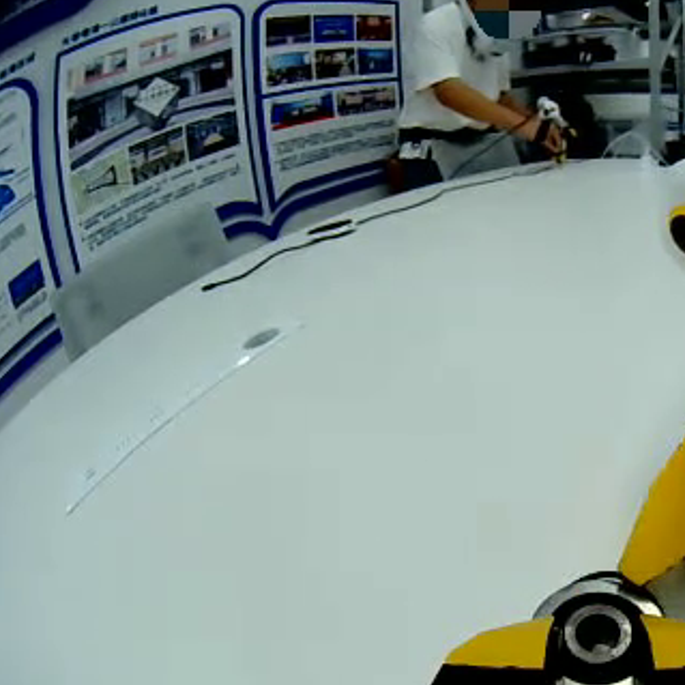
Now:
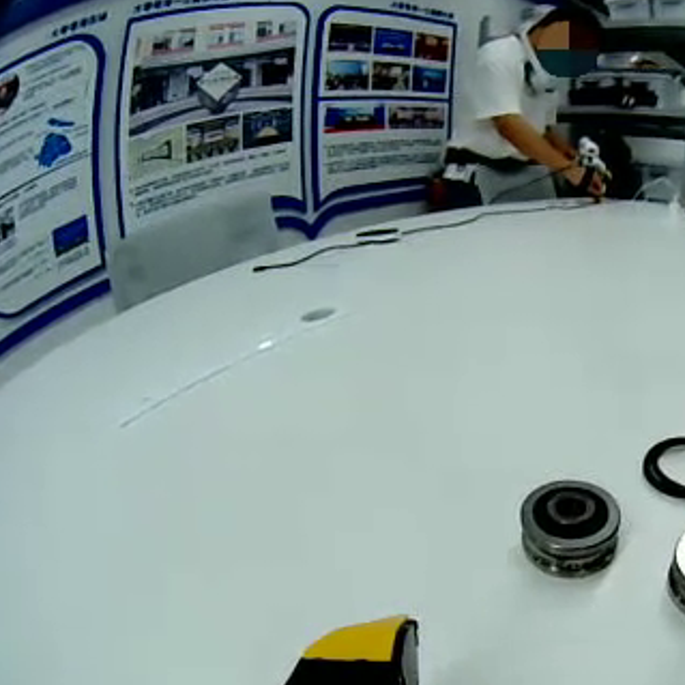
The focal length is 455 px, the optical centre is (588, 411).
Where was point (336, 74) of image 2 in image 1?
[277, 68]
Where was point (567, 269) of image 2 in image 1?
[542, 243]
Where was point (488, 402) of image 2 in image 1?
[465, 441]
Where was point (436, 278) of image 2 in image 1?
[395, 271]
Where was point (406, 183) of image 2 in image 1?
[363, 169]
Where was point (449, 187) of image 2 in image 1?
[407, 167]
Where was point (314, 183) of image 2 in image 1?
[268, 183]
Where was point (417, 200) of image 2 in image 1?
[376, 185]
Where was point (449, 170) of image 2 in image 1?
[404, 150]
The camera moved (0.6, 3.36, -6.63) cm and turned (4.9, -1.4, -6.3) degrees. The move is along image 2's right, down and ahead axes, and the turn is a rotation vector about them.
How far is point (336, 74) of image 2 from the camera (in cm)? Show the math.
In image 1: (277, 68)
Lens distortion: too large to triangulate
Depth by eye ≈ 150.8 cm
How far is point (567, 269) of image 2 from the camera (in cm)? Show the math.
In image 1: (542, 243)
Lens distortion: too large to triangulate
Depth by eye ≈ 60.9 cm
